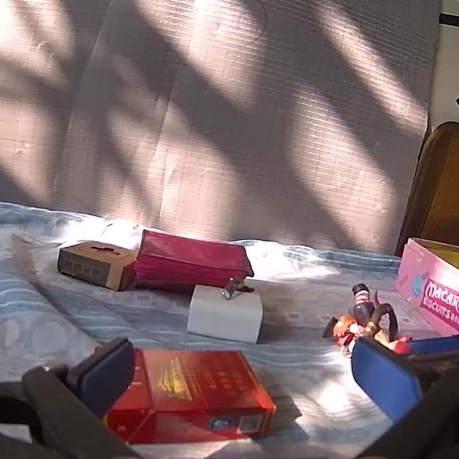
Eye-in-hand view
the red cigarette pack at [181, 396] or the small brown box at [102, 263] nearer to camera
Going with the red cigarette pack.
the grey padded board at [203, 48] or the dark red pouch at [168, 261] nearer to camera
Going with the dark red pouch.
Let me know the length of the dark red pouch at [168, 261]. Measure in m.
I'd put the dark red pouch at [168, 261] at 0.095 metres.
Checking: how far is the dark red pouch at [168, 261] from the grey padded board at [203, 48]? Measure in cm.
Roughly 29.2 centimetres in a straight line.
